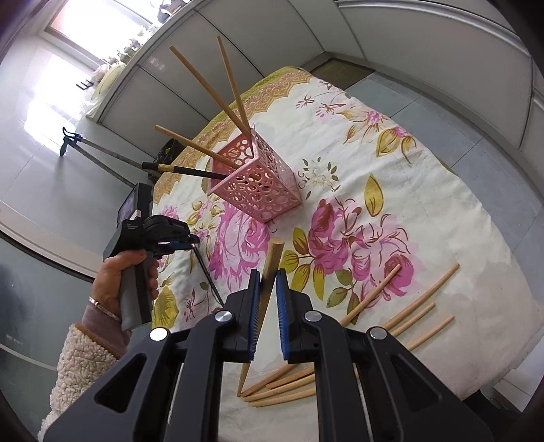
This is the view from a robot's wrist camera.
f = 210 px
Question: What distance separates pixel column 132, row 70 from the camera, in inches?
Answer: 26.6 in

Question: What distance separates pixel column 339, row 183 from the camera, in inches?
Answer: 9.9 in

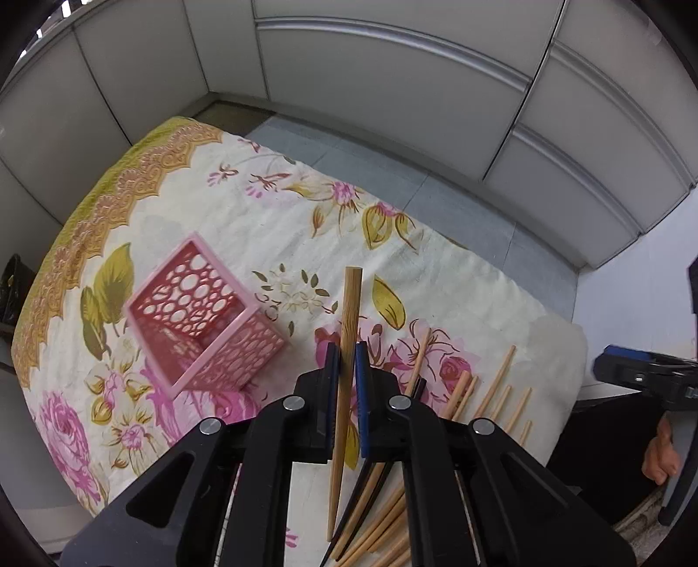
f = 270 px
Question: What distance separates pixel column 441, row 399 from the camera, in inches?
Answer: 8.2 in

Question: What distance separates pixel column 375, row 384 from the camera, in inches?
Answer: 3.6 in

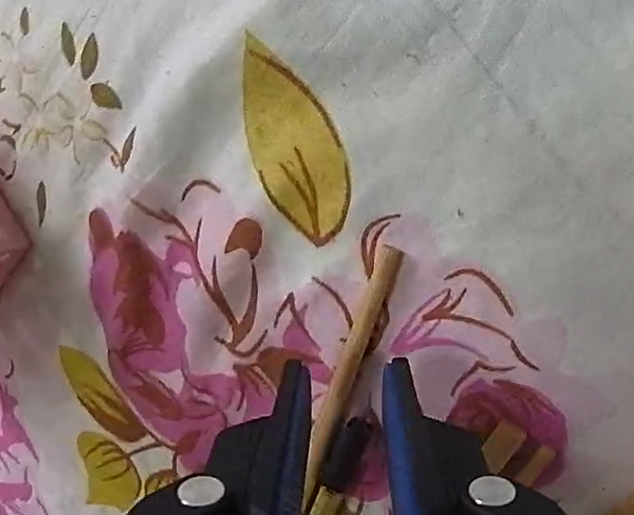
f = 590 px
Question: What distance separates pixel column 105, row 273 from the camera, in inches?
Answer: 6.6 in

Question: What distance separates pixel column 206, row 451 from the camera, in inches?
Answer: 6.6 in

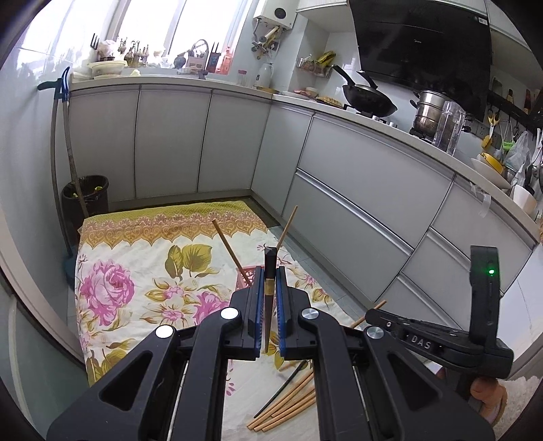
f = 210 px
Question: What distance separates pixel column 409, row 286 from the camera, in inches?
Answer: 26.7 in

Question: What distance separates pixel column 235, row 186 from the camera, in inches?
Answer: 56.9 in

